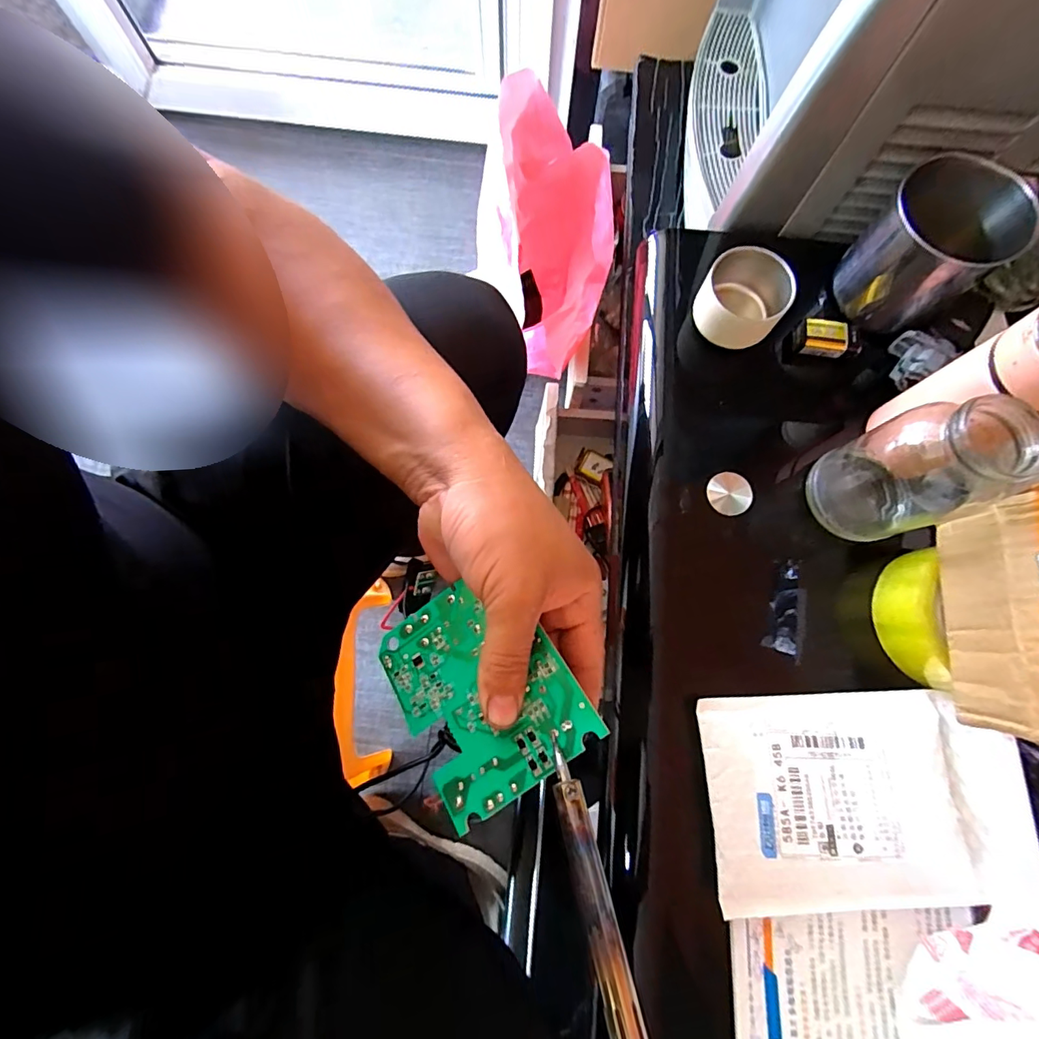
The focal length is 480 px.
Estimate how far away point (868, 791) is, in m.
0.309
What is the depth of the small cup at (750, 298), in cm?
39.4
